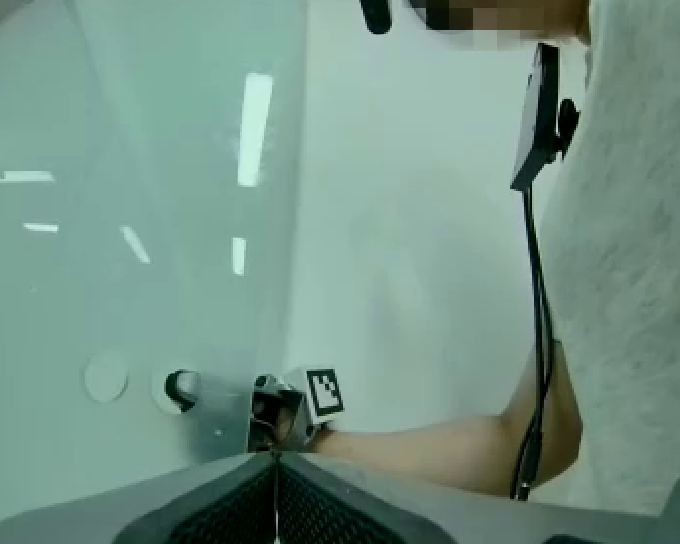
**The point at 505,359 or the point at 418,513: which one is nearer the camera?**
the point at 418,513

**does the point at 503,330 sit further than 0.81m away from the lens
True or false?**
false

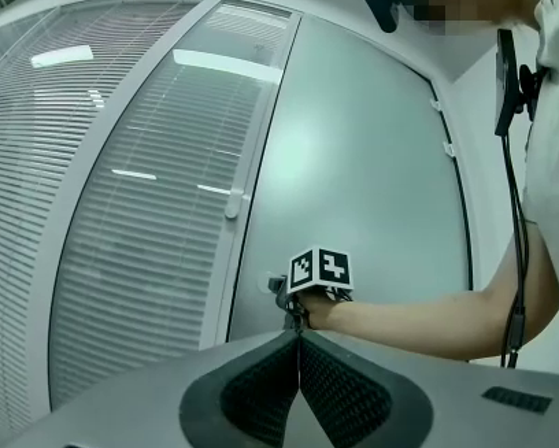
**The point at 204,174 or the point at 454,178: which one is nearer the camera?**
the point at 204,174

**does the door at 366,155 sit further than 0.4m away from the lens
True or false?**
true

